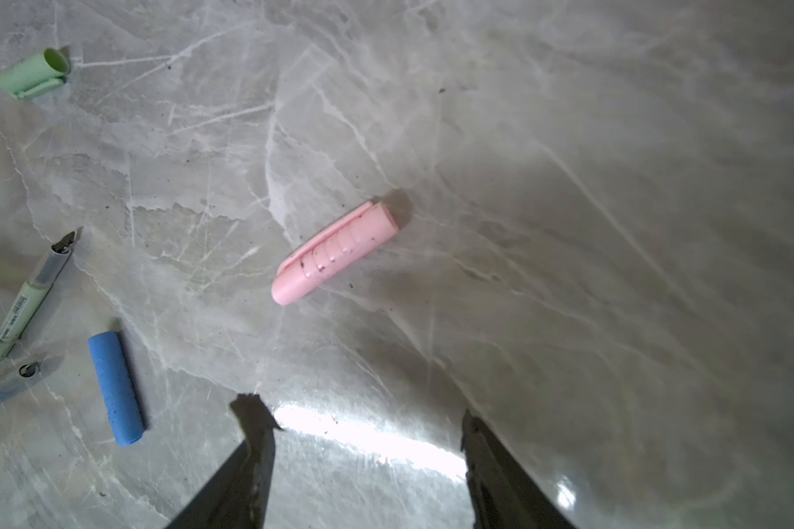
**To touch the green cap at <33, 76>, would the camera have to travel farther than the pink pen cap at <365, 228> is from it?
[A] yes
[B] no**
A

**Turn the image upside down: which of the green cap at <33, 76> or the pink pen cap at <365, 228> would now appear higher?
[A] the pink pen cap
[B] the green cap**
A

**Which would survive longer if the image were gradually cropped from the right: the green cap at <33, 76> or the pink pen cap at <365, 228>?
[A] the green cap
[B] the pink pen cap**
A

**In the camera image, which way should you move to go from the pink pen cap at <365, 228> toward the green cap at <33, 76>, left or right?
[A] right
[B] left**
B

